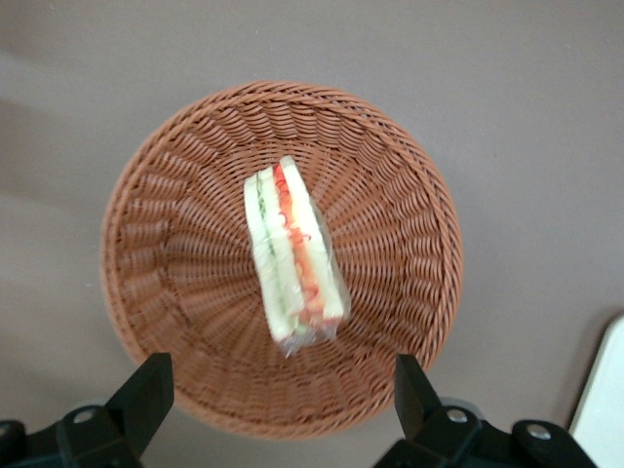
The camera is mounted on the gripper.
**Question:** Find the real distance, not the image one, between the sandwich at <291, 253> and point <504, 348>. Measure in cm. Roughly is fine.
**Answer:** 25 cm

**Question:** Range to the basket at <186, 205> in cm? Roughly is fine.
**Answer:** 34 cm

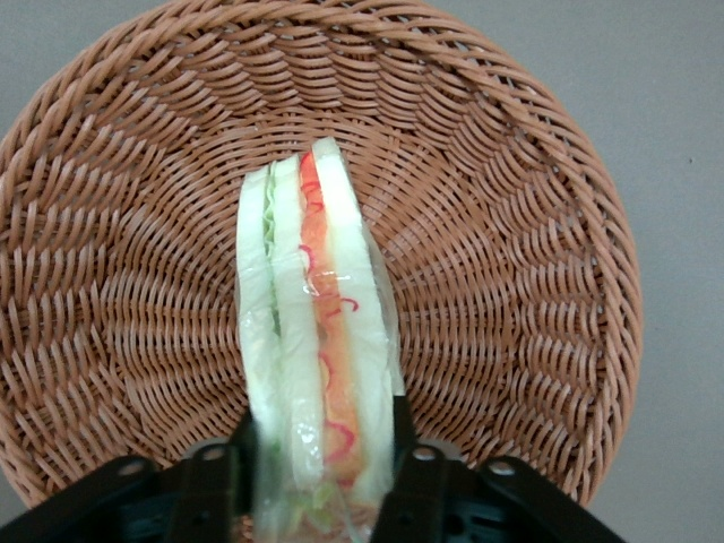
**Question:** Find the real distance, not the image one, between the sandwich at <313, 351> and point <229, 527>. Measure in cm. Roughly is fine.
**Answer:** 6 cm

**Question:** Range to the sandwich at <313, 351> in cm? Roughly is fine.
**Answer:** 14 cm

